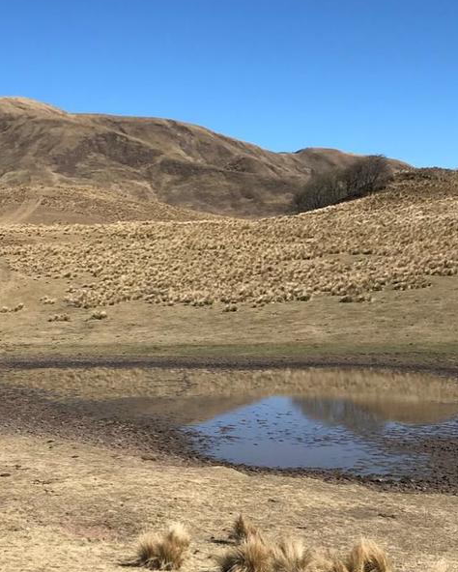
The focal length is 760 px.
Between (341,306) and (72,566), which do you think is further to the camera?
(341,306)

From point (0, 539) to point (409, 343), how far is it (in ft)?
83.1

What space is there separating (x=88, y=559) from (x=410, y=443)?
1013 centimetres

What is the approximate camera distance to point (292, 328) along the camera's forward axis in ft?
128

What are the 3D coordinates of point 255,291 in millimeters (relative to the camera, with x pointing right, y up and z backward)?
(1703, -370, -48975)

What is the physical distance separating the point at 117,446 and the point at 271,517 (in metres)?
6.71

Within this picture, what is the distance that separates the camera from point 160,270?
191 ft

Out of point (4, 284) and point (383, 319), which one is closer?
point (383, 319)

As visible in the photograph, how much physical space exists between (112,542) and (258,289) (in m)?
38.4

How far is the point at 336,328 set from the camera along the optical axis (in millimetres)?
38016

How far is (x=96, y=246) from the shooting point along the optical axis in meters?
69.9

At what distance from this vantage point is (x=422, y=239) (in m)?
58.1

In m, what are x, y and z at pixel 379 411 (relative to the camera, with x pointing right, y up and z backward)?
(4.37, -3.64, -21.96)

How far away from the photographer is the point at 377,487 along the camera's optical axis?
586 inches

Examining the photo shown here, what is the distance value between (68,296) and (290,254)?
1749 centimetres

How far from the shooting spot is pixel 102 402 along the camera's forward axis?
24042 mm

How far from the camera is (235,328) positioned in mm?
40107

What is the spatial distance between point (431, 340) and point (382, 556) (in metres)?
25.4

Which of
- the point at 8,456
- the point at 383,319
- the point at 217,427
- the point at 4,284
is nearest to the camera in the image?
the point at 8,456

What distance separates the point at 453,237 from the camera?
187ft

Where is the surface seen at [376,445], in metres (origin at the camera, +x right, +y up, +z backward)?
(3.56, -3.87, -18.19)

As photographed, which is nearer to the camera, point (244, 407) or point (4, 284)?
point (244, 407)

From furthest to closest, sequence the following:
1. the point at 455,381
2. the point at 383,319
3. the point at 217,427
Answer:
the point at 383,319 > the point at 455,381 > the point at 217,427
